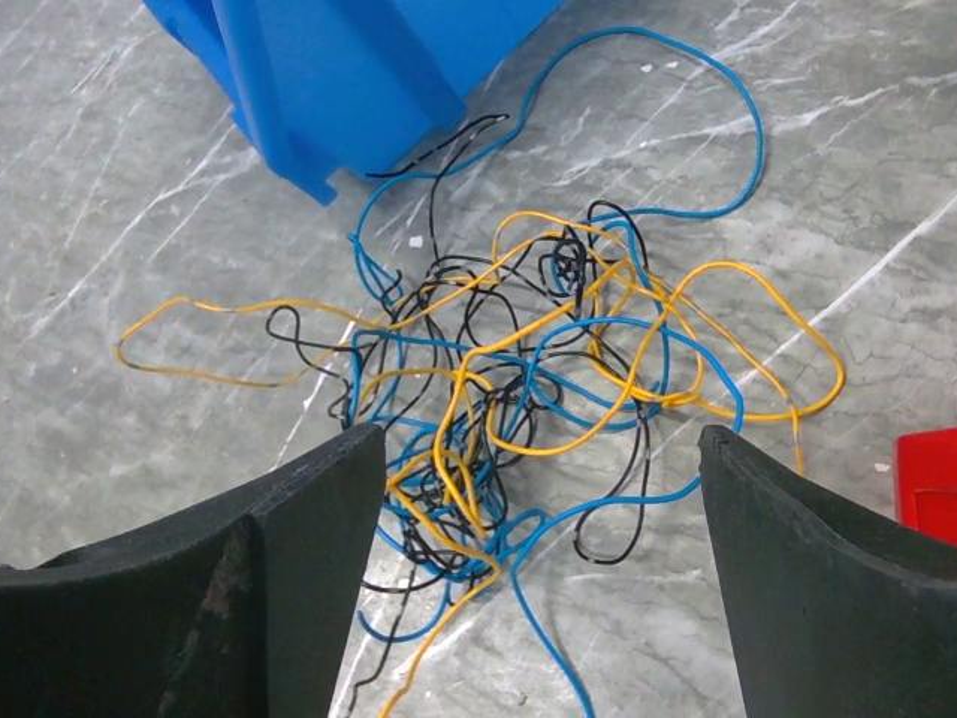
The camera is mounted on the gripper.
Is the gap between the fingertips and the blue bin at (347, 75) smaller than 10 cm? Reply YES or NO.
NO
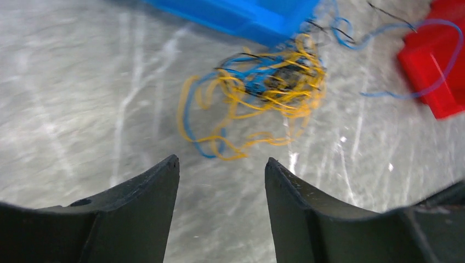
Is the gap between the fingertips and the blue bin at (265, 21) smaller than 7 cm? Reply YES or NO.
NO
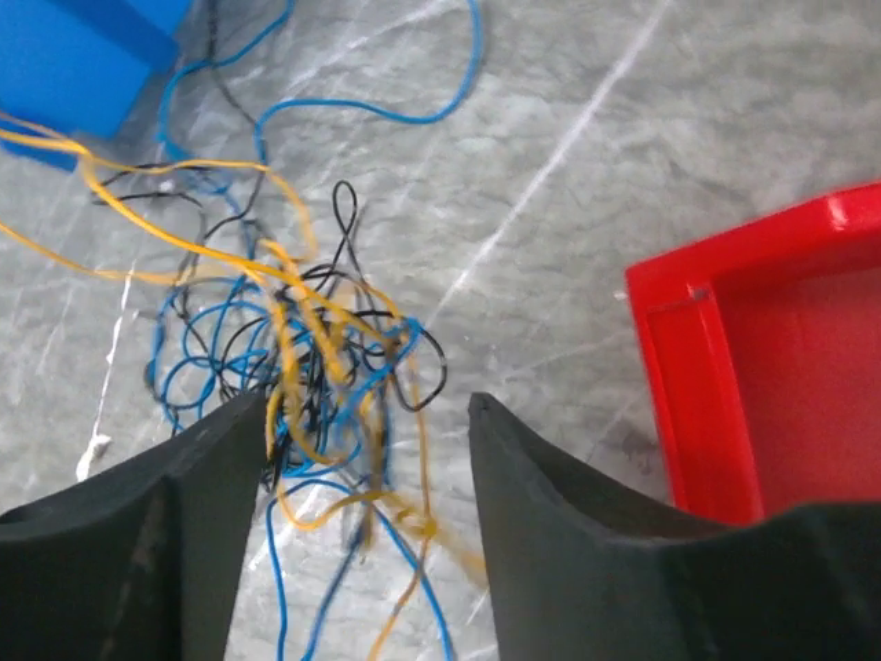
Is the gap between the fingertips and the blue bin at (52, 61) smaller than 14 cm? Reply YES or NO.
NO
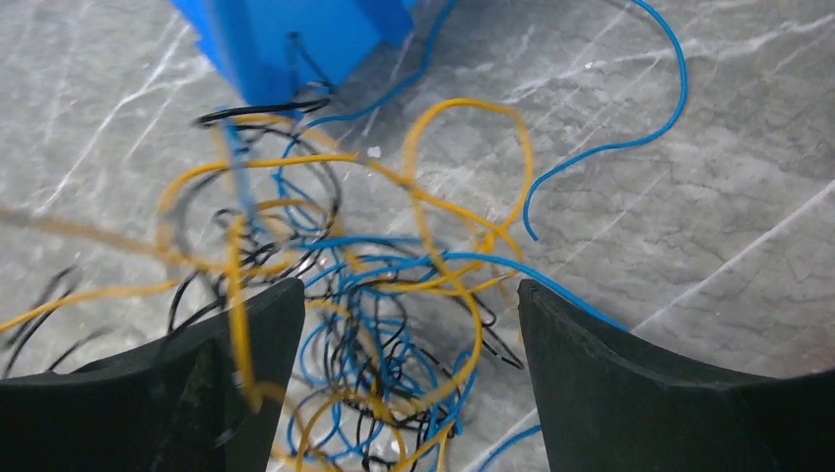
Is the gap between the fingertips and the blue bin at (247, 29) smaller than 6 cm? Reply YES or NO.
NO
